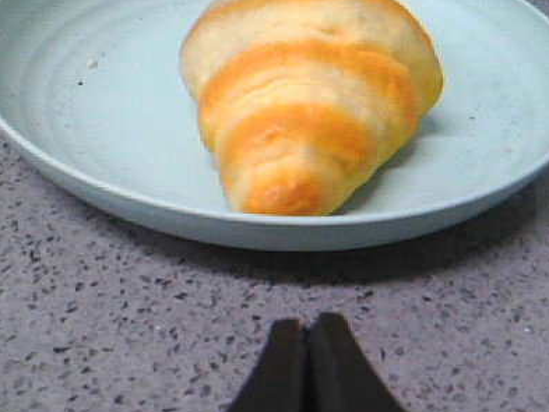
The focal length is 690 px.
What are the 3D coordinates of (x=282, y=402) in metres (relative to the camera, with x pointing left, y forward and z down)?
(-0.001, 0.085, 0.024)

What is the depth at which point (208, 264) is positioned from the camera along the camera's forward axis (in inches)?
7.31

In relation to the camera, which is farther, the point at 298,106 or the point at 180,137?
the point at 180,137

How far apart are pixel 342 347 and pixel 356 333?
0.072 meters

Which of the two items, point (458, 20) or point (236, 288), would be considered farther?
point (458, 20)

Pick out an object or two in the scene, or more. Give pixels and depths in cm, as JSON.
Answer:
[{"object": "bread", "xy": [302, 80], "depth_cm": 18.7}, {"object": "pale green plate", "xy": [46, 71], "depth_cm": 24.2}]

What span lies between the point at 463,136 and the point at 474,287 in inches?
2.69

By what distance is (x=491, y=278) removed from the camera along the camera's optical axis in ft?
0.614

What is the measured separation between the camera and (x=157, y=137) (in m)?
0.224

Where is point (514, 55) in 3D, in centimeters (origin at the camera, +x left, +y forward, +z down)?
(-9.1, 25.6, -5.7)

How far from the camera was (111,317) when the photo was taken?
170 millimetres

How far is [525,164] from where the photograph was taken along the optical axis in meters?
0.214

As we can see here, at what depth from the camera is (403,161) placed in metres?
0.222

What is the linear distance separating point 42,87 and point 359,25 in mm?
111

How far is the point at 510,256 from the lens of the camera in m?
0.194

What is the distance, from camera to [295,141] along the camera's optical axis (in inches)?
7.09

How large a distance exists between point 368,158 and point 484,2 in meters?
0.117

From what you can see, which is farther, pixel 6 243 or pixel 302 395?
pixel 6 243
